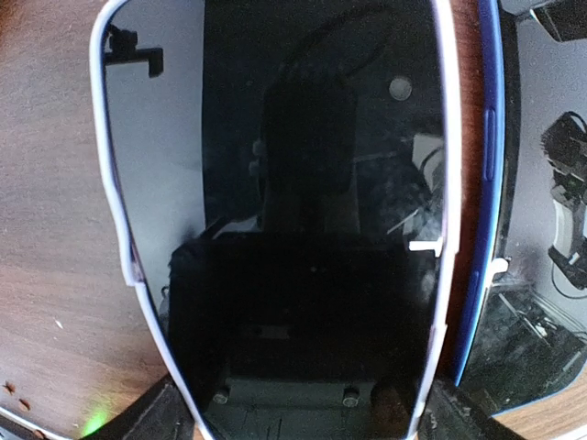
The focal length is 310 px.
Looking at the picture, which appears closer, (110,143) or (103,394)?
(110,143)

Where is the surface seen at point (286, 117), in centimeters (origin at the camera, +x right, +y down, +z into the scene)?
(-0.3, -2.4, 6.4)

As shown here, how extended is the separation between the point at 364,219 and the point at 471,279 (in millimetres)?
38

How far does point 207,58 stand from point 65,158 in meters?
0.050

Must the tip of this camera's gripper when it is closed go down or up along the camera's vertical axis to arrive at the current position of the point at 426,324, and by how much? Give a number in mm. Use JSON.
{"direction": "up", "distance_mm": 27}

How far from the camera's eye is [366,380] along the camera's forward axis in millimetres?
79

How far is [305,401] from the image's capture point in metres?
0.081

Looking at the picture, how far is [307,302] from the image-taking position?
0.246 ft

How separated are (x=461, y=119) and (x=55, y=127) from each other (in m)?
0.109

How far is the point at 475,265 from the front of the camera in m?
0.077

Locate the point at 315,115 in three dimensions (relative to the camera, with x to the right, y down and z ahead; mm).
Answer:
(3, -25, 64)

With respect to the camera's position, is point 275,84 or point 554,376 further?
point 554,376

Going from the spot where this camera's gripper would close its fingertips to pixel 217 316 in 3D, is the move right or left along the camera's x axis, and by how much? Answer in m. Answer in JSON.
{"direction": "left", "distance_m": 0.023}

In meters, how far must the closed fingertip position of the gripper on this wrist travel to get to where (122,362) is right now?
0.067

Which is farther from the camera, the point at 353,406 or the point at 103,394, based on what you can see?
the point at 103,394

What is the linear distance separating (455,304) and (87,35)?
128mm

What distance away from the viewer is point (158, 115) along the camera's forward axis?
0.065 metres

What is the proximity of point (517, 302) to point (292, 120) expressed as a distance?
0.273 ft

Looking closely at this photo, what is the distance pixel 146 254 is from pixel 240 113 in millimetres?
45

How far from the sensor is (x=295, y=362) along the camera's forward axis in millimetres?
78

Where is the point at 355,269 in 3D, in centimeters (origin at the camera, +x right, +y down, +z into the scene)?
(1.3, 1.0, 7.3)

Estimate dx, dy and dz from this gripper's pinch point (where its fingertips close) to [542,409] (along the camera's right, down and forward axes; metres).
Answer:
(0.123, 0.040, 0.013)

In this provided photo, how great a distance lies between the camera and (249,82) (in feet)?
0.204

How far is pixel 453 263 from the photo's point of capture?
7.7cm

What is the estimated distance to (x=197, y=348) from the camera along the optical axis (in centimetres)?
7.9
